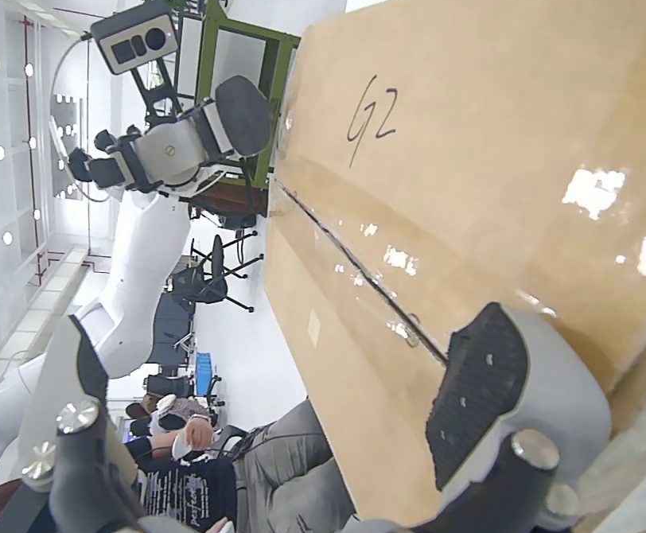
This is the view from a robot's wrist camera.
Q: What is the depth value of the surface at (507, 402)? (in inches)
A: The surface at (507, 402) sits about 3.0 in away.
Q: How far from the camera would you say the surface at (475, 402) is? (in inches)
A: That's 3.3 in.
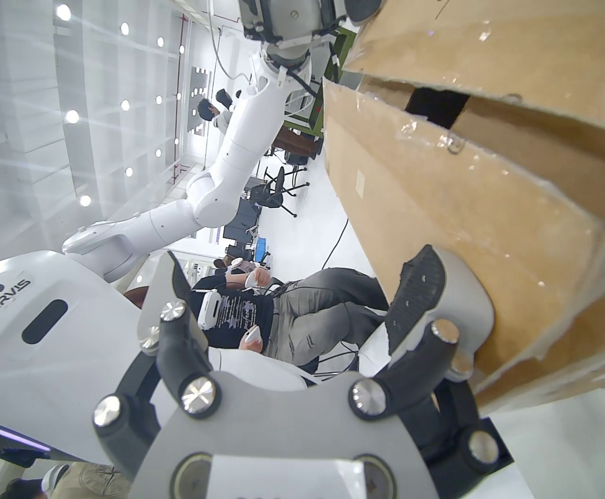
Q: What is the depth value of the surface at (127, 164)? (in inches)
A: The surface at (127, 164) sits about 188.2 in away.
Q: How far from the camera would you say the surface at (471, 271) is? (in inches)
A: That's 3.3 in.
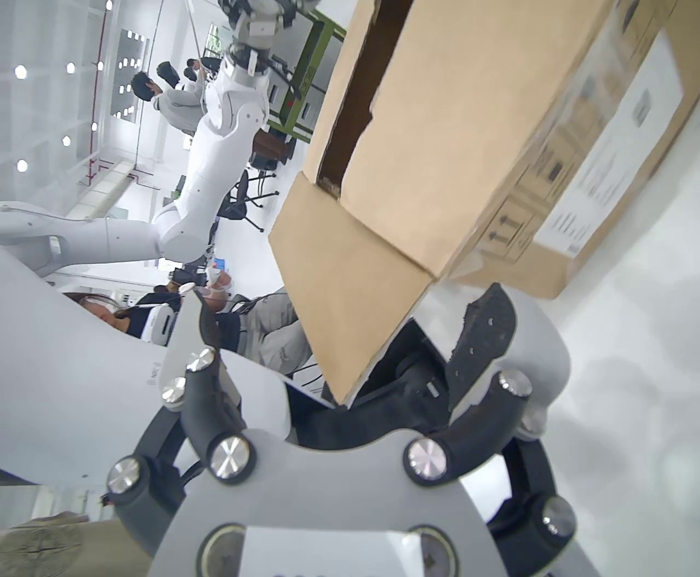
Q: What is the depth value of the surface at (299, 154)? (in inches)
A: The surface at (299, 154) sits about 106.1 in away.
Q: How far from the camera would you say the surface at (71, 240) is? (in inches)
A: That's 17.9 in.
